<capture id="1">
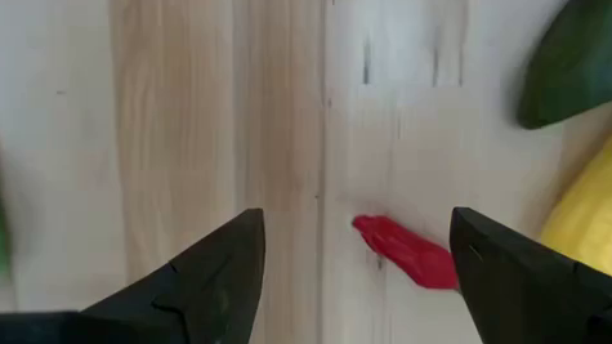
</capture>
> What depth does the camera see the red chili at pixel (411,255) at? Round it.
6 in
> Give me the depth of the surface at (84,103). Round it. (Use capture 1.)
6 in
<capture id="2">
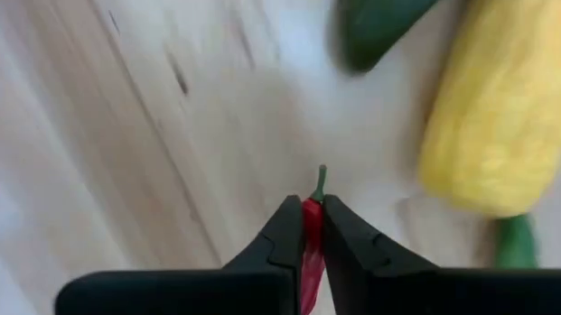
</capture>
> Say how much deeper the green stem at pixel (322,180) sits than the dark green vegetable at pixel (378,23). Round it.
1 in
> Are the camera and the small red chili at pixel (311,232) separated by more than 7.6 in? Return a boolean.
false
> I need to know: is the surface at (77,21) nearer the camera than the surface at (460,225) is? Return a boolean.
true
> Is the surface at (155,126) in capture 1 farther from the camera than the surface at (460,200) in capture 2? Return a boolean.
true
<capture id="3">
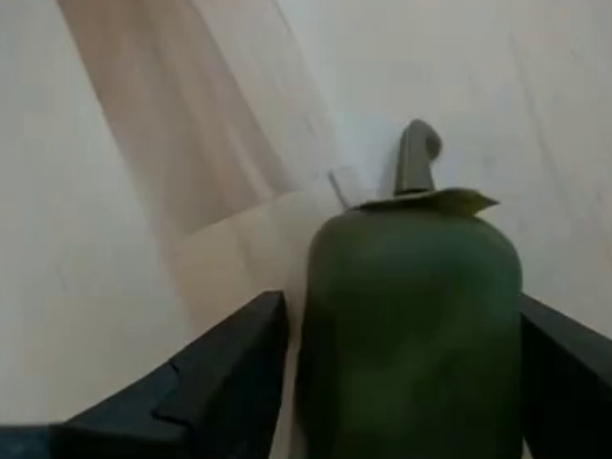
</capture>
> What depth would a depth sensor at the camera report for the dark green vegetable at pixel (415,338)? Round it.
3 in
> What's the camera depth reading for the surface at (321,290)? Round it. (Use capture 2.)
5 in
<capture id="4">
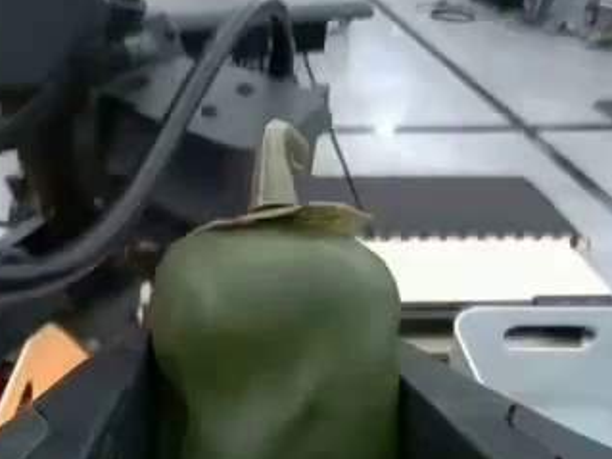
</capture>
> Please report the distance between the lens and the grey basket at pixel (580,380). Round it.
17 in
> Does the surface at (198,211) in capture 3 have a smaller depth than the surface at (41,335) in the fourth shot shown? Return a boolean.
true
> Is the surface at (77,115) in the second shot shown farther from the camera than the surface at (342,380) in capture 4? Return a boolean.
true
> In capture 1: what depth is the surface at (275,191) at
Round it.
6 in
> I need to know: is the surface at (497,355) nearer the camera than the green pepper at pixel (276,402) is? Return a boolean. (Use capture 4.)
false
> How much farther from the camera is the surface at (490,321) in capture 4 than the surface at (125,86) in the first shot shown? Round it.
10 in
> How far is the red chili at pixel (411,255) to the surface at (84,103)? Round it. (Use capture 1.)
5 in
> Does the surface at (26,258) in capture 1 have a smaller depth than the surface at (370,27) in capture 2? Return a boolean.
false
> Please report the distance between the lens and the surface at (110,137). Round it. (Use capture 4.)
7 in
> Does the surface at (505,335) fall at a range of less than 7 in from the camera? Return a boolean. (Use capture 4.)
false
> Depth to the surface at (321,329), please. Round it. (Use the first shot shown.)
7 in
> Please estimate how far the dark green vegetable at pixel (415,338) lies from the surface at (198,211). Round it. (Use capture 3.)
2 in
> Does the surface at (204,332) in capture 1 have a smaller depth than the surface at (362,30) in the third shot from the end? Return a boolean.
true
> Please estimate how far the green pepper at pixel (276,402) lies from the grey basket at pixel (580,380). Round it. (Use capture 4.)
16 in
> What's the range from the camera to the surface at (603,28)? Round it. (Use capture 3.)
4 in
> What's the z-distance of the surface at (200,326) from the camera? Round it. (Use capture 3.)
4 in
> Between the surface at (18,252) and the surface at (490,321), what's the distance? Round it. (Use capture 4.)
12 in
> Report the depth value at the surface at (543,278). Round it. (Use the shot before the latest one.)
4 in
